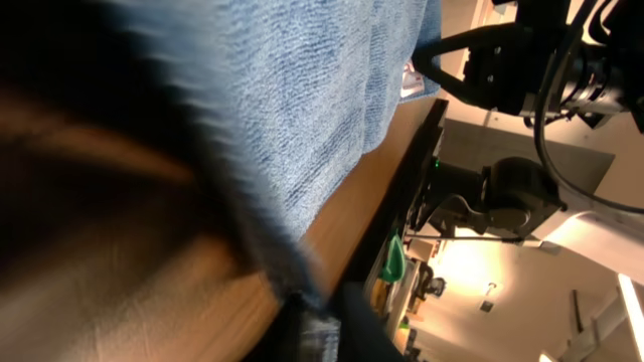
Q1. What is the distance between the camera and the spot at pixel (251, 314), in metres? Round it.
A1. 0.14 m

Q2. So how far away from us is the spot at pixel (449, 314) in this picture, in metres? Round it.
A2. 4.02 m

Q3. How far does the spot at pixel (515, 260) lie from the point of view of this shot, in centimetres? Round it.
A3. 362 cm

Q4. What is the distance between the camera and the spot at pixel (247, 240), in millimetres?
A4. 117 mm

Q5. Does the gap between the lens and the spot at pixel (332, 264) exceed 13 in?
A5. No

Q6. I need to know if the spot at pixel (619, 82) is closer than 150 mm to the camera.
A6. No

